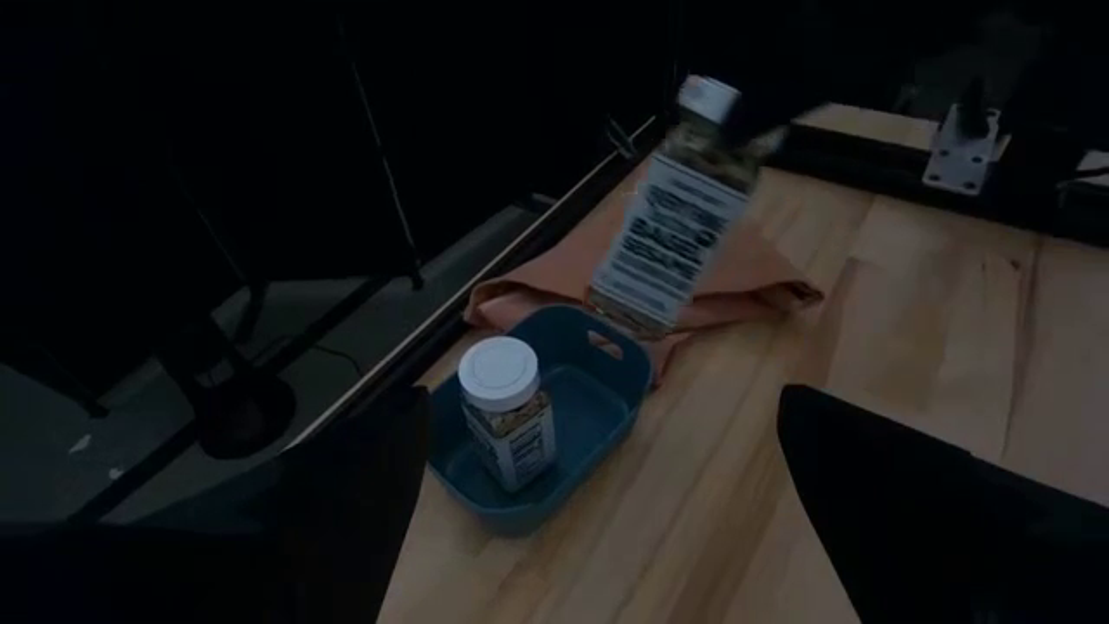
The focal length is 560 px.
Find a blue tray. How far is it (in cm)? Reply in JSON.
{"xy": [595, 382], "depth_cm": 42.9}
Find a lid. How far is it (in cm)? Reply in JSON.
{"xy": [498, 366], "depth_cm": 31.3}
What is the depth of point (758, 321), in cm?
47.2
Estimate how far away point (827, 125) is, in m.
0.69
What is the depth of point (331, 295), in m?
1.85
